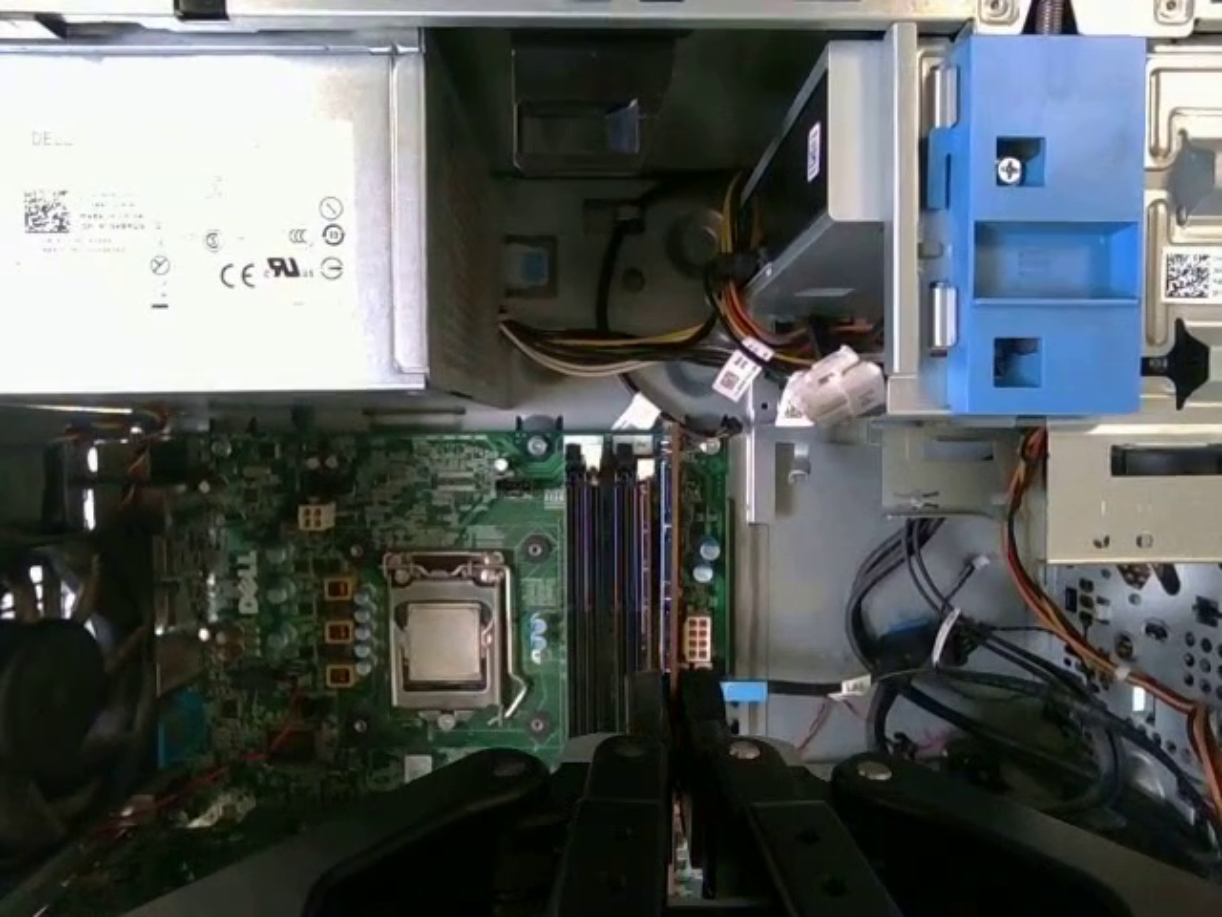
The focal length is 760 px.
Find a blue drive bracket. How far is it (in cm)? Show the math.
Pixel: (1037, 172)
Edges: (931, 224), (1141, 226)
Size in the image = √((1141 - 931)² + (226 - 224)²) = 210 px
Actual size ≈ 4.4 cm
Depth = focal length × actual size / size in the image = 760 × 4.4 / 210 = 15.9 cm
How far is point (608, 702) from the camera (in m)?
0.315
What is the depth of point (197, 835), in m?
0.296
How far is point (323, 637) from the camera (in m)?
0.317
